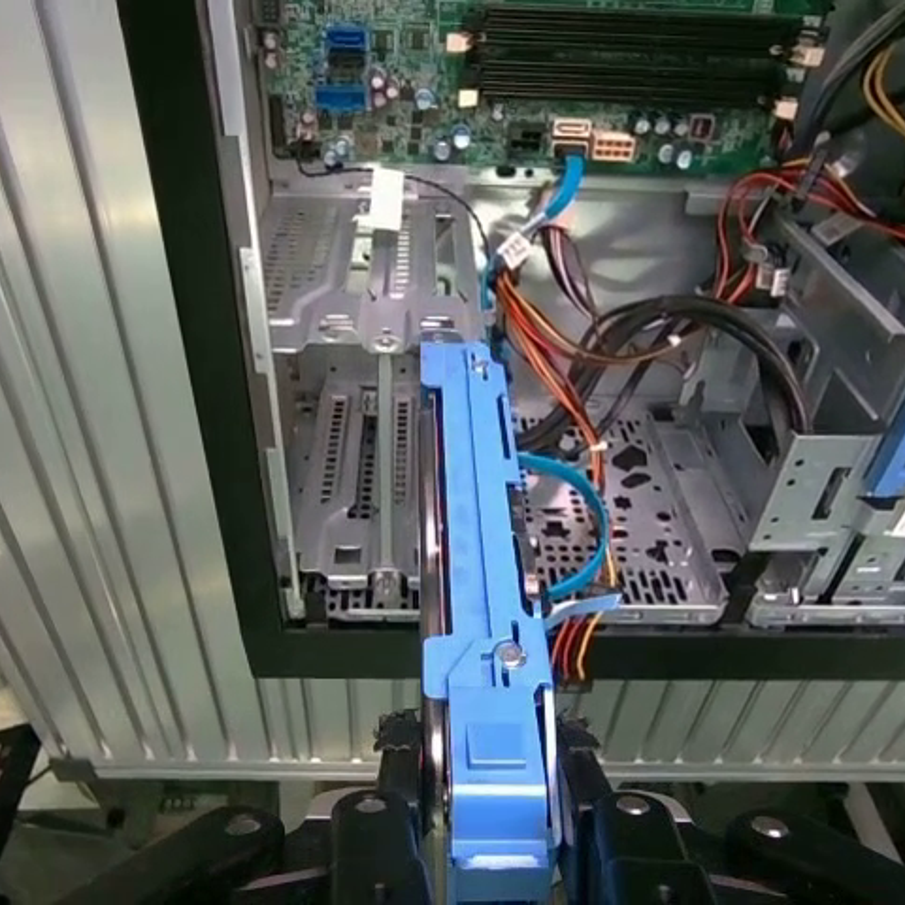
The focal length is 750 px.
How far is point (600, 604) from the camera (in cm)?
27.1
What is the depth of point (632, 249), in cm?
39.6
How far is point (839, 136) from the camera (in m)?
0.36
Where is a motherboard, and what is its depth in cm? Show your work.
Position in the image: (638, 85)
Edge pixels: (264, 87), (800, 87)
Span in pixels = 800 - 264 = 536 px
Physical span ≈ 23.4 cm
Distance = focal length × physical span / span in pixels = 750 × 23.4 / 536 = 32.7 cm
